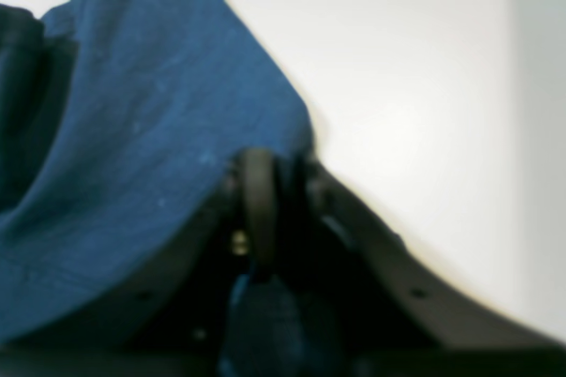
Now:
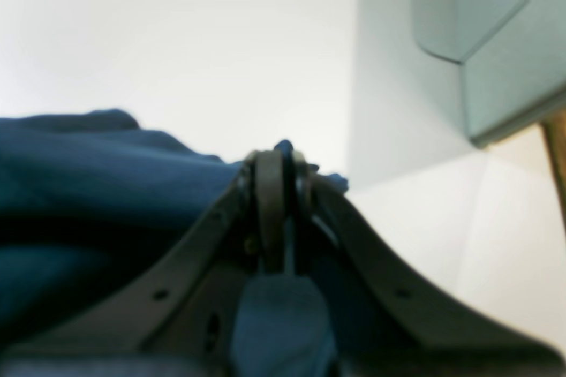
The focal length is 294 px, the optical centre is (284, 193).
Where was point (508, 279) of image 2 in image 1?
out of view
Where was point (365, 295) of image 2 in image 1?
on the gripper
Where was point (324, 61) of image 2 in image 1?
[439, 52]
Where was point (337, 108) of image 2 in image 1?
[481, 167]
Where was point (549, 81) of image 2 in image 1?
out of view
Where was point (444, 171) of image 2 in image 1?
out of view
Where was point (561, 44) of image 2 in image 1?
out of view
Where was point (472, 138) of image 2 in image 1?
out of view
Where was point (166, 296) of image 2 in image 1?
on the gripper
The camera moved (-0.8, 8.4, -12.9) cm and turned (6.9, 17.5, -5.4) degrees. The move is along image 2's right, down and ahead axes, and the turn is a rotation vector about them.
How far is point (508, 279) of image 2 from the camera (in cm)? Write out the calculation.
In image 1: out of view, so can't triangulate
Depth ≈ 24.6 cm
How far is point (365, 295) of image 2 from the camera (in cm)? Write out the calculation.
In image 1: it moves with the camera, so can't triangulate
Depth ≈ 6.2 cm
